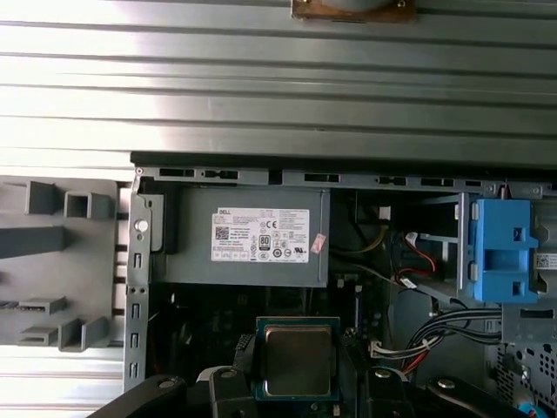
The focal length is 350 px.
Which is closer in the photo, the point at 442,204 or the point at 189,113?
the point at 442,204

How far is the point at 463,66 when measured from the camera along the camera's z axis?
0.444 metres

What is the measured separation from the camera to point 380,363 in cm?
41.5

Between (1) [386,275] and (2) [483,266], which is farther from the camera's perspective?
(1) [386,275]

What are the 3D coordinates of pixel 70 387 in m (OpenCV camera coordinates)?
(-0.257, 0.216, 0.424)

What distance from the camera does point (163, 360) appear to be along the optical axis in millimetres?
271

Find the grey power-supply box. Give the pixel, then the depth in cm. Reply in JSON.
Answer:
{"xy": [239, 238], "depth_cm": 27.6}

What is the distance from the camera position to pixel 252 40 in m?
0.438

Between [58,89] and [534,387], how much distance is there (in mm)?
658

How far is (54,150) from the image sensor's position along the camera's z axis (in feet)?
1.418

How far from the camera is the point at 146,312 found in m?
0.260

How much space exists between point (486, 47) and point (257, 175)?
38.7 cm

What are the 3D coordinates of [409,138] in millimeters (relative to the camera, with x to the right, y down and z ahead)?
(169, -96, 440)

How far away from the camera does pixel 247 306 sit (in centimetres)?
41.0

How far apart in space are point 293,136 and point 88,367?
38.7 cm

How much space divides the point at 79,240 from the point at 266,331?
0.362m

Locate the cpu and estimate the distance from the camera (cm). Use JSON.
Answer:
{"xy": [298, 359], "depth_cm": 15.1}

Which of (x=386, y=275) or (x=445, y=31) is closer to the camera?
(x=386, y=275)

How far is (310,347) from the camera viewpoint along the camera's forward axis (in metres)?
0.151
